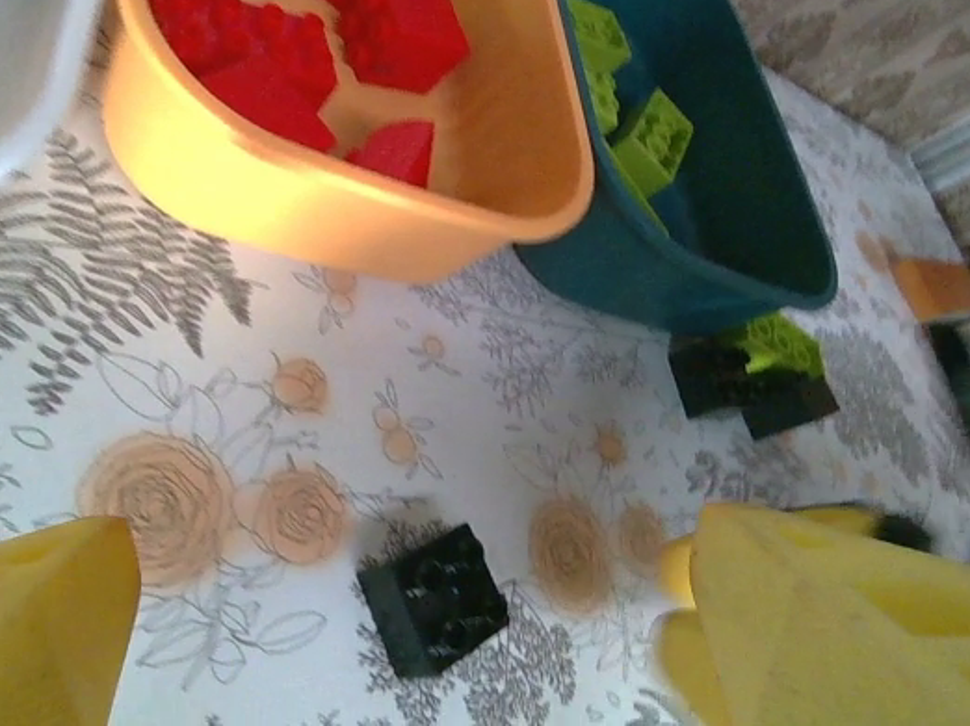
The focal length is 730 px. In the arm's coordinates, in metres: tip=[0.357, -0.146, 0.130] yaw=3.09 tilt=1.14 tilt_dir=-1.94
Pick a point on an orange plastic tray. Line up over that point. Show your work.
Orange plastic tray: pixel (359, 216)
Going straight down, the gripper lands at: (150, 646)
Error right in the image ≈ 0.024 m
Error up in the image ≈ 0.105 m
Image right, in the arm's axes = (cos(yaw), sin(yaw)) = (cos(3.09), sin(3.09)) = (-0.999, 0.052)
Image up, in the arm's axes = (-sin(yaw), cos(yaw)) = (-0.052, -0.999)
Move = error right * image right + error up * image up = 0.024 * (-0.999, 0.052) + 0.105 * (-0.052, -0.999) = (-0.029, -0.104) m
Target = tip + move = (0.357, -0.146) + (-0.029, -0.104) = (0.328, -0.250) m
Distance to move = sqrt((-0.029)^2 + (-0.104)^2) = 0.108 m
Already lined up (within 0.02 m)? 0.108 >= 0.02, so no
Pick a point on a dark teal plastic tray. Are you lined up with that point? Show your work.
Dark teal plastic tray: pixel (729, 225)
Going straight down, the gripper lands at: (150, 646)
Error right in the image ≈ 0.256 m
Error up in the image ≈ 0.214 m
Image right, in the arm's axes = (cos(yaw), sin(yaw)) = (cos(3.09), sin(3.09)) = (-0.999, 0.052)
Image up, in the arm's axes = (-sin(yaw), cos(yaw)) = (-0.052, -0.999)
Move = error right * image right + error up * image up = 0.256 * (-0.999, 0.052) + 0.214 * (-0.052, -0.999) = (-0.267, -0.200) m
Target = tip + move = (0.357, -0.146) + (-0.267, -0.200) = (0.090, -0.346) m
Distance to move = sqrt((-0.267)^2 + (-0.200)^2) = 0.334 m
Lined up (within 0.02 m)? 0.334 >= 0.02, so no
